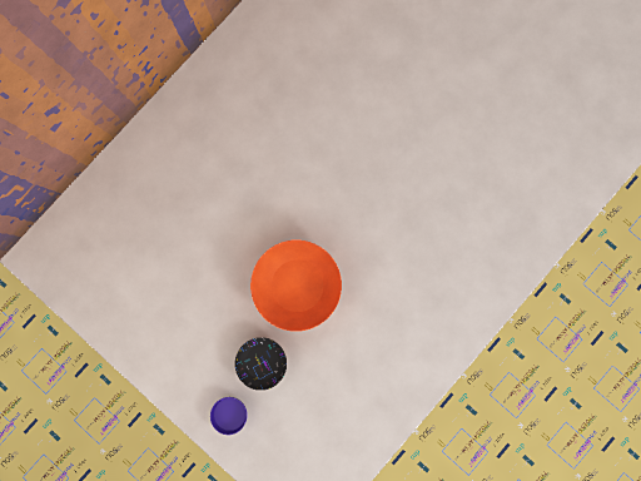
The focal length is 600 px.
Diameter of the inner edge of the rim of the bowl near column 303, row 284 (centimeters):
15.8
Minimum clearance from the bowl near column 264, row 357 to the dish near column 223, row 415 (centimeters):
3.0
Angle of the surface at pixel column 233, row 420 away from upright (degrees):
89
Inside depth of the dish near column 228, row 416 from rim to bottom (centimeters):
1.7
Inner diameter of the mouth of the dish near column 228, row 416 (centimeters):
6.3
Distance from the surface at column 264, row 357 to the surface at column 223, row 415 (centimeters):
12.6
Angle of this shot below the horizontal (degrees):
85
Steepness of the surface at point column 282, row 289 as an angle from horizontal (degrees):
0
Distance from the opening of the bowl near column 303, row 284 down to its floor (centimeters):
5.3
